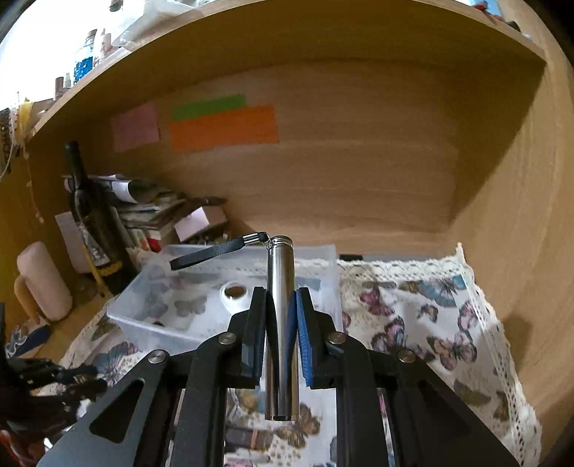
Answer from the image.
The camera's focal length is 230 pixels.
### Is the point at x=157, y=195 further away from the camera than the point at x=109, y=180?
Yep

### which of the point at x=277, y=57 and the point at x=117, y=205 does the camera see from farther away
point at x=117, y=205

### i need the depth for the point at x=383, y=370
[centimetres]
6.3

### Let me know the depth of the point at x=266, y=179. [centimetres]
38.6

